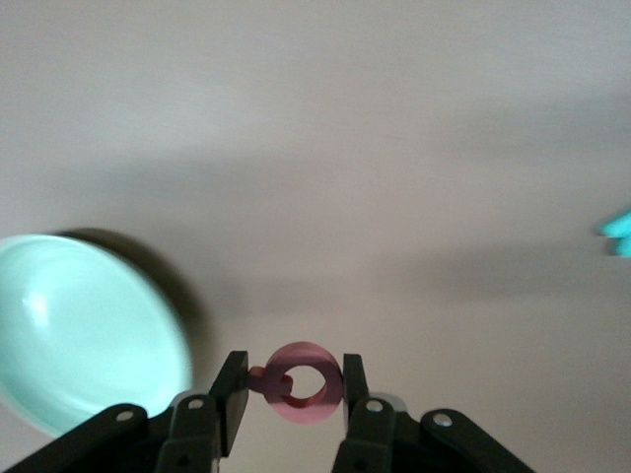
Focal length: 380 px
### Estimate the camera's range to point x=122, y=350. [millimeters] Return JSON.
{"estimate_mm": 326}

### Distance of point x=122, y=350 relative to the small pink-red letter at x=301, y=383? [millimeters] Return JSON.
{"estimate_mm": 157}

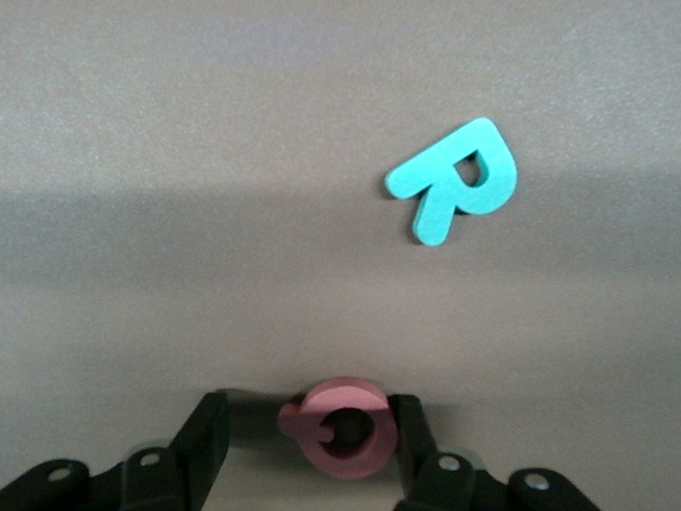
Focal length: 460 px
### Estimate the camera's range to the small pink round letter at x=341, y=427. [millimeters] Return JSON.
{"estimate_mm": 149}

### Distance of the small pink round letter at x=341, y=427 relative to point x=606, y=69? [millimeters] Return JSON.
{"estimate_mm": 133}

